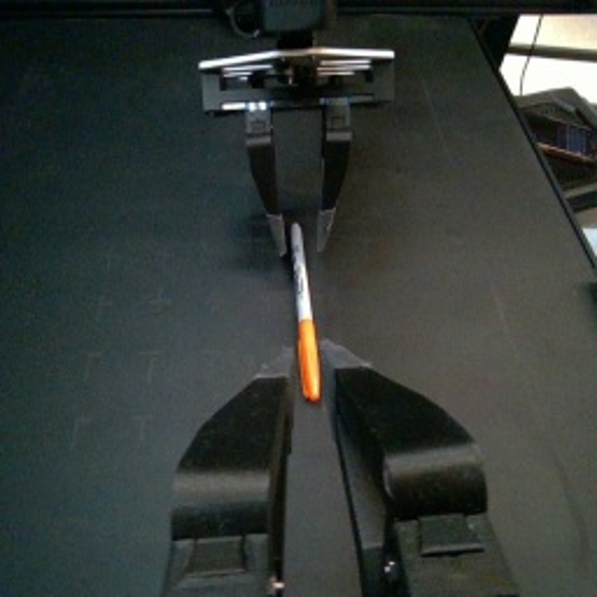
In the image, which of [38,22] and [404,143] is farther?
[38,22]

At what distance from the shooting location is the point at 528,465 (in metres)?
0.282

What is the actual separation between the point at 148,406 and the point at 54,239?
0.178 meters

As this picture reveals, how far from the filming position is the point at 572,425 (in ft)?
0.971

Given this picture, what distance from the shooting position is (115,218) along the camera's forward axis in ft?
1.224

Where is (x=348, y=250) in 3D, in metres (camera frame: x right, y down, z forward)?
(0.051, -0.039, 0.366)

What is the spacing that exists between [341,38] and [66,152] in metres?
0.391

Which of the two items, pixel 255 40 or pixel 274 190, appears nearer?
pixel 274 190

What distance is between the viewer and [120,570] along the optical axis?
24.3 centimetres

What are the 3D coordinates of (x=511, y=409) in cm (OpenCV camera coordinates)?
(17.8, 6.6, 30.1)

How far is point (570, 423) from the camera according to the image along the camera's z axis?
29.7 cm

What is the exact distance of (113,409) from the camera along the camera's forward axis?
0.289 meters

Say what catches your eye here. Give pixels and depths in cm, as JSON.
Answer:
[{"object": "pen", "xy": [304, 329], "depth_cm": 31.0}]

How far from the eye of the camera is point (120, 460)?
27.2cm

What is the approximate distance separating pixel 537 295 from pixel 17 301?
486 millimetres

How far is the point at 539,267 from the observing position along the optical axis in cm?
36.4

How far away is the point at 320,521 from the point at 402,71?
1.491 ft

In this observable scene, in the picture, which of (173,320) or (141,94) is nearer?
(173,320)
